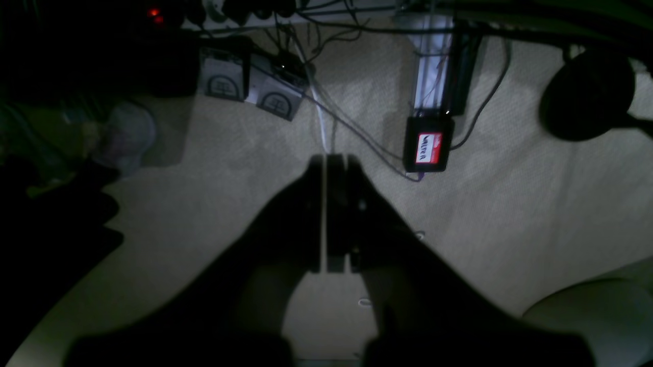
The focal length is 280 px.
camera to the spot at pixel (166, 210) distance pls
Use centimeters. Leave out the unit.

82.6

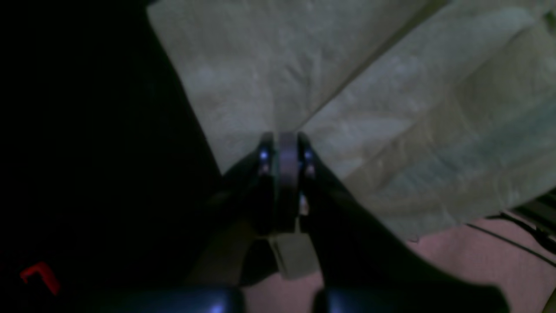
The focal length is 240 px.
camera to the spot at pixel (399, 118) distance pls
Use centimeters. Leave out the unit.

12.8

